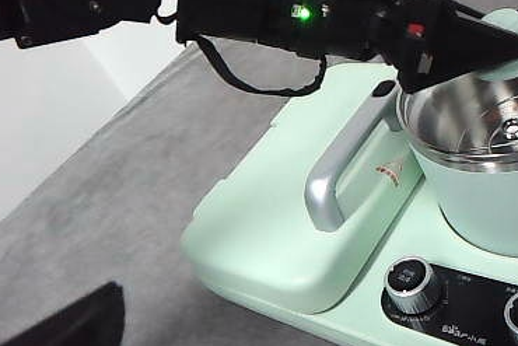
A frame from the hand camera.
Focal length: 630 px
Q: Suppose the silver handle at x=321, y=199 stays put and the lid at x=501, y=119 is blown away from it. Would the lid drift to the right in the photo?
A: Yes
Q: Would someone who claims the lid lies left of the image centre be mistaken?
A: Yes
